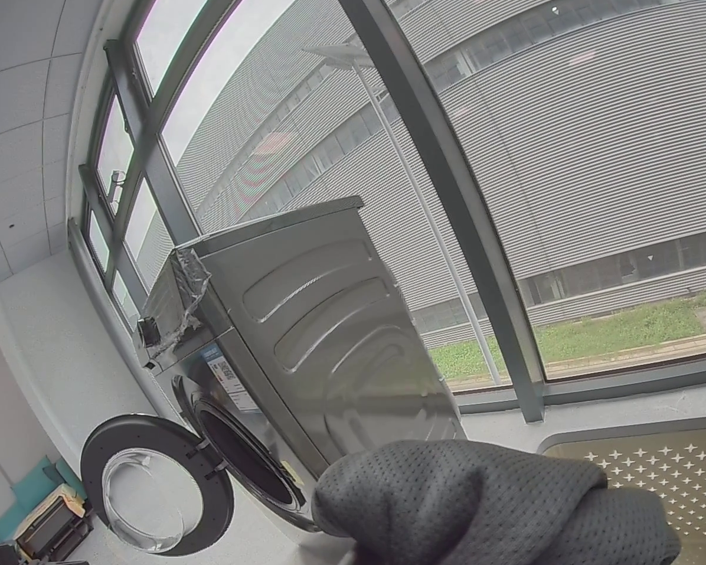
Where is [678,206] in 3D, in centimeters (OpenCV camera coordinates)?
(83.9, -25.7, 53.7)

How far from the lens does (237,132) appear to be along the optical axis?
4.501 feet

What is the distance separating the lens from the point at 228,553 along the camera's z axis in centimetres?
90.7

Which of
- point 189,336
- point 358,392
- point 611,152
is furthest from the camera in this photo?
point 611,152

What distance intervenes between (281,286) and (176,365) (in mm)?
273

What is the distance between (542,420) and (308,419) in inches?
32.45

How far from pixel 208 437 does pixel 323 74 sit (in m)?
1.18

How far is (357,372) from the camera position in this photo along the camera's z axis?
0.51 meters

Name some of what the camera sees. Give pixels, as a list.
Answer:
- cloth [484,526]

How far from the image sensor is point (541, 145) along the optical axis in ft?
2.38

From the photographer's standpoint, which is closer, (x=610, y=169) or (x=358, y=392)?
(x=358, y=392)

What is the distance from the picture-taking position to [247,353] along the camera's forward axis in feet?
1.29

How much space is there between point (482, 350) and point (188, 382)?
3.035 ft

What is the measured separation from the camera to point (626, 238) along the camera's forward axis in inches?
25.73

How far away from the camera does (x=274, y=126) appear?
4.028ft

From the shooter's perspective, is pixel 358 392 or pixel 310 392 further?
pixel 358 392

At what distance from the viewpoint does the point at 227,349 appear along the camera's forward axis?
0.38 m

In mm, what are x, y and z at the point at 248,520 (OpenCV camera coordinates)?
(-503, 983, 1063)
